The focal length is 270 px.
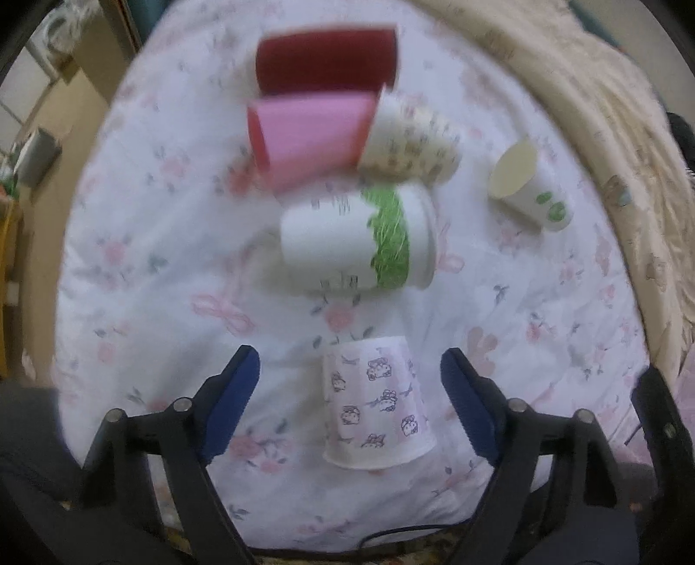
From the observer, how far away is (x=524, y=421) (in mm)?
61

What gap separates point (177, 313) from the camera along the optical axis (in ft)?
0.54

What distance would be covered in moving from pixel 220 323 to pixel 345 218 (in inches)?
4.44

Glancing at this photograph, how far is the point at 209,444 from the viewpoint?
61 mm

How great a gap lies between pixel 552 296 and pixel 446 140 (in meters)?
0.19

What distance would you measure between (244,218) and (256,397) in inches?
5.11

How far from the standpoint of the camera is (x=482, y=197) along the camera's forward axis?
8.90 inches

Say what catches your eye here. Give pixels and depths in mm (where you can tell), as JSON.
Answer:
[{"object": "green band", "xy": [392, 239]}, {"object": "floral bedsheet", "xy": [130, 261], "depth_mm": 162}]

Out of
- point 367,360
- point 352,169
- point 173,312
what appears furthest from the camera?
point 352,169

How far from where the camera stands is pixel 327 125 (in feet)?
0.51

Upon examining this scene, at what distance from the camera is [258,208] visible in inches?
7.39

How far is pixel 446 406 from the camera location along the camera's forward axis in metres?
0.18

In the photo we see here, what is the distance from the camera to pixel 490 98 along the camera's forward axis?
25.7cm

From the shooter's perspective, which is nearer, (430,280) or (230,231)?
(430,280)

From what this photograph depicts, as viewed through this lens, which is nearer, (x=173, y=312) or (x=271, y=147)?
(x=271, y=147)

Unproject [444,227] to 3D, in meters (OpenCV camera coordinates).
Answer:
(0.079, -0.043, 0.211)

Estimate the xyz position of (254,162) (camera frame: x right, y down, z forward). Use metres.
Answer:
(-0.077, -0.094, 0.193)

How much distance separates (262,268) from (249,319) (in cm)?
3.7
